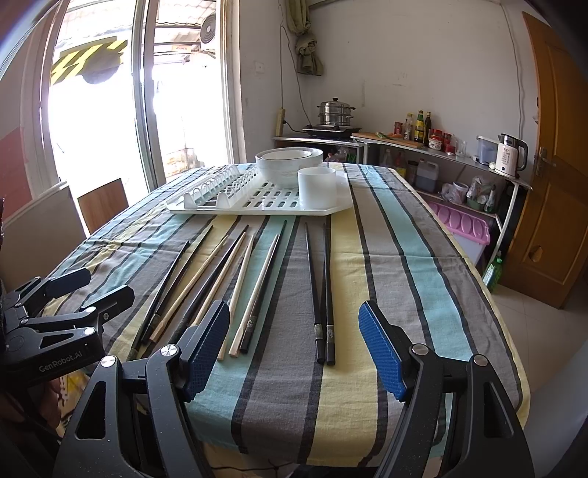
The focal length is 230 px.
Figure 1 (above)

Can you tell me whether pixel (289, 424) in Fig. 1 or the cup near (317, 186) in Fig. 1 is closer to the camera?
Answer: Pixel (289, 424) in Fig. 1.
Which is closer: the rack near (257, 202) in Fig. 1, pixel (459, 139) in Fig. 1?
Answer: The rack near (257, 202) in Fig. 1.
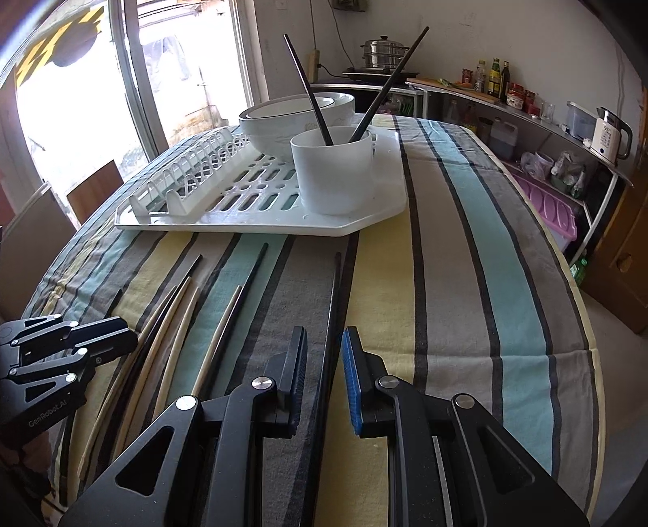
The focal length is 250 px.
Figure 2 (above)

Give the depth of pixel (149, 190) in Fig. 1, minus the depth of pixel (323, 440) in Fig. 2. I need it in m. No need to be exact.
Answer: 1.08m.
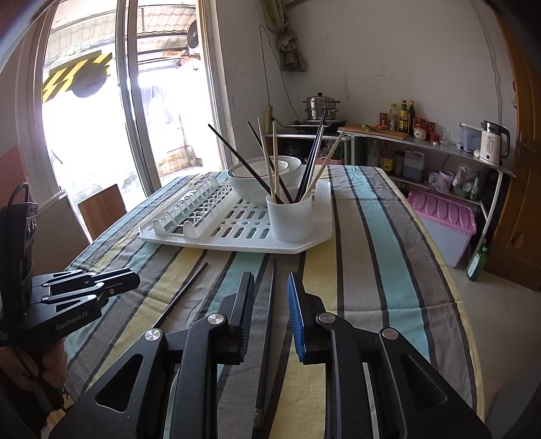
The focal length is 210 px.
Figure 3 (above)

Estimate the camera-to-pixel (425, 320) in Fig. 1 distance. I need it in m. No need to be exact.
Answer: 0.19m.
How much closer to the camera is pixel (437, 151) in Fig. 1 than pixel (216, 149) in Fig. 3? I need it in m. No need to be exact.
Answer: 0.44m.
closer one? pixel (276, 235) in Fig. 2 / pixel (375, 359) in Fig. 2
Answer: Pixel (375, 359) in Fig. 2.
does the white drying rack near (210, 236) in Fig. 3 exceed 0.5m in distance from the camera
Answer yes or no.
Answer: No.
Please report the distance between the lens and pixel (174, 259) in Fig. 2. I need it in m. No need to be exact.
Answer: 0.21m.
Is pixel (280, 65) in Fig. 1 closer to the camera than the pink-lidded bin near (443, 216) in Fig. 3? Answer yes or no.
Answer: No.
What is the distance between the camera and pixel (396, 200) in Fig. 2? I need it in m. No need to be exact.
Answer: 0.20m.
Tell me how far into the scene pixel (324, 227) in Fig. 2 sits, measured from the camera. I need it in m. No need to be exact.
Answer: 0.18m.
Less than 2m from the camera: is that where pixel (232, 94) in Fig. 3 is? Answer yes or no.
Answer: Yes.
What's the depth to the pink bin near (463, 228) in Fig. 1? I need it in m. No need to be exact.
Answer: 1.09m.
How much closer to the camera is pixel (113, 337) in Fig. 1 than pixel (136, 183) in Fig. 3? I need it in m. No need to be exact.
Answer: 0.98m.
